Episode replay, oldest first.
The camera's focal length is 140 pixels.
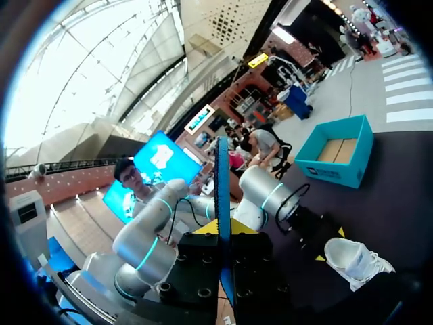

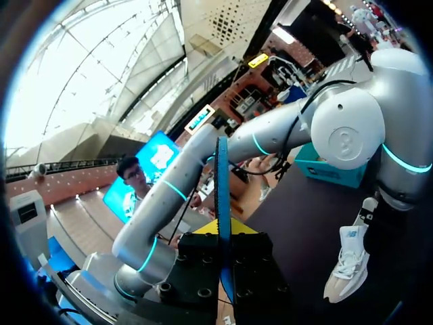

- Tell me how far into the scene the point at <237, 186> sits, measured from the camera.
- 3.16 meters
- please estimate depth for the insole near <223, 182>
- 0.10 meters
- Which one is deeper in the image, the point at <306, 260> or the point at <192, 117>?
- The point at <192, 117>
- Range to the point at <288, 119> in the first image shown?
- 4.19 meters
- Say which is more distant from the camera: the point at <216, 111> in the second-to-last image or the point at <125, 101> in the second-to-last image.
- The point at <216, 111> in the second-to-last image
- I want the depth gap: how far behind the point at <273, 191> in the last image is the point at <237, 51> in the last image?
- 4.18 meters
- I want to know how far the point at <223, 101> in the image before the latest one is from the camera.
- 6.69 meters
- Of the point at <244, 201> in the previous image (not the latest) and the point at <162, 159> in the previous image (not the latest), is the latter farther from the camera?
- Yes
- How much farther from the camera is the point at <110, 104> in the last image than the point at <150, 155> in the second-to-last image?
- 2.13 meters
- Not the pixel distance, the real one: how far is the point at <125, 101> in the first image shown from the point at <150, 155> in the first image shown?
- 4.71 meters
